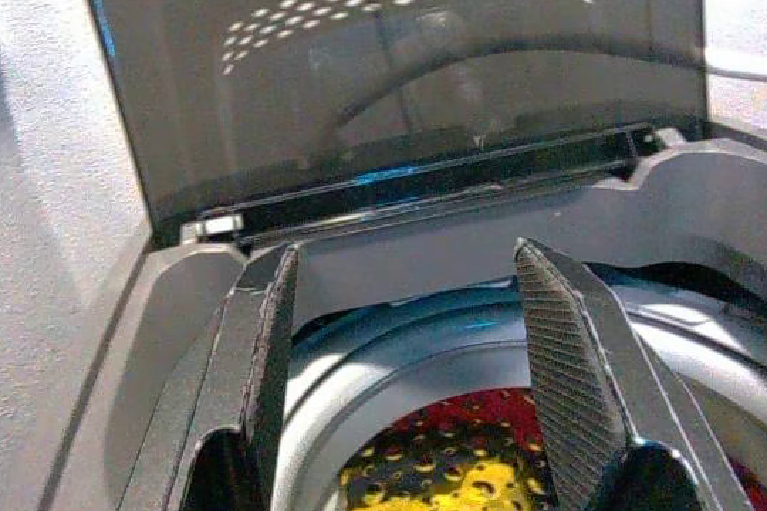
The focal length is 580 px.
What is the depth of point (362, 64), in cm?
39.0
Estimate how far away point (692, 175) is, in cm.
39.0
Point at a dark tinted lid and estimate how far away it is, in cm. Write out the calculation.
Location: (320, 16)
Endpoints: (102, 38), (701, 20)
Apparent span = √((701 - 102)² + (38 - 20)²) = 599 px
True span ≈ 40.2 cm
Distance from the camera = focal length × true span / apparent span = 580 × 40.2 / 599 = 38.9 cm
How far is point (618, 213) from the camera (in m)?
0.410
